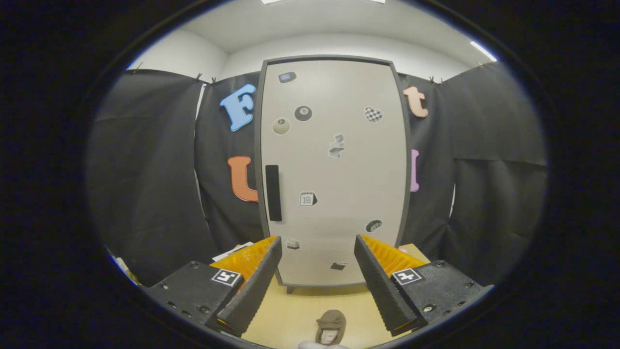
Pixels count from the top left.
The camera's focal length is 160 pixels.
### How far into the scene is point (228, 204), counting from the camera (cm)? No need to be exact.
99 cm.

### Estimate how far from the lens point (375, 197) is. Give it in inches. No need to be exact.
15 in.

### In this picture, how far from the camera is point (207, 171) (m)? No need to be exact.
0.95 m.

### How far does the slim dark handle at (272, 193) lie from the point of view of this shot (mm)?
379 mm.

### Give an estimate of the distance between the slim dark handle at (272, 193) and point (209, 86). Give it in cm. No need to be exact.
129 cm.

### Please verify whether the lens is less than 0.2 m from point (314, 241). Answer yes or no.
No.

